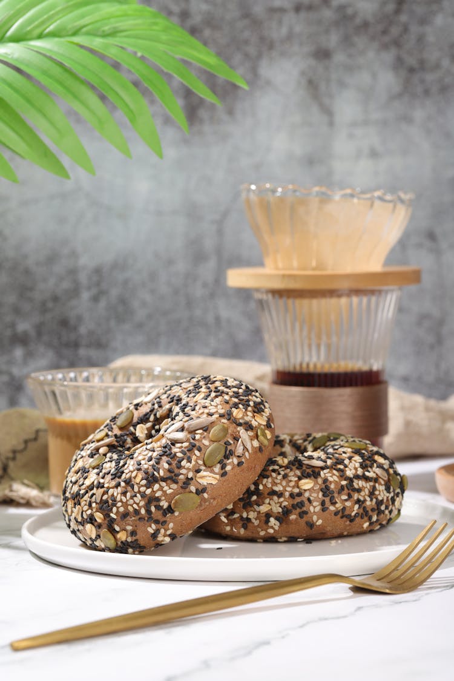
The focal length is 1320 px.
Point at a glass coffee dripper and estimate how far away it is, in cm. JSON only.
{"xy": [325, 299], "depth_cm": 80.5}
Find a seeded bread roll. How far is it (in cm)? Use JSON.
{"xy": [166, 463], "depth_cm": 60.2}
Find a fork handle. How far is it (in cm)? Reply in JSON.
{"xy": [176, 611], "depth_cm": 52.9}
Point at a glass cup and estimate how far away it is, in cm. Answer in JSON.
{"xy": [86, 404], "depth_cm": 73.5}
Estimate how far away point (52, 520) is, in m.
0.668
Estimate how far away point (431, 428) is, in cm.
90.3
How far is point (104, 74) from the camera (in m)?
0.676
